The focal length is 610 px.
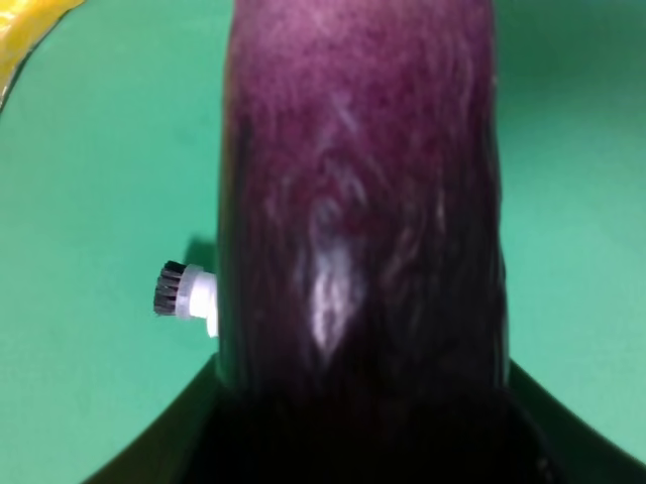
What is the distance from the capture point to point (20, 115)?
312 millimetres

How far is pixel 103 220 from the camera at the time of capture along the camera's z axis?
0.312 m

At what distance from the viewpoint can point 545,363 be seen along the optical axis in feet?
0.969

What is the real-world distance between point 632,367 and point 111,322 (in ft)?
0.837

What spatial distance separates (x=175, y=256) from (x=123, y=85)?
8.9 centimetres

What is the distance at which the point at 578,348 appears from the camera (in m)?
0.293

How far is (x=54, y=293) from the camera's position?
31.8cm

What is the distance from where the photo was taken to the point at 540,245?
292 mm

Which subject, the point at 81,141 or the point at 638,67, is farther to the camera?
the point at 81,141

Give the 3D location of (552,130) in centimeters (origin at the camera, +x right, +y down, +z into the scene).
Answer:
(10.7, -5.0, 28.7)

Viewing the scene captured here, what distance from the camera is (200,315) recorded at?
0.281 m

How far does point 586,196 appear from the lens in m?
0.288

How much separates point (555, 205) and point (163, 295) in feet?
0.612

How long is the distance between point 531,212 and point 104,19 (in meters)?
0.227

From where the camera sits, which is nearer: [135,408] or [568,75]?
[568,75]

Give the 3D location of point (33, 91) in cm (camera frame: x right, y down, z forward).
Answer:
(-14.4, -7.4, 31.1)

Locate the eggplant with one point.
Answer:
(353, 202)
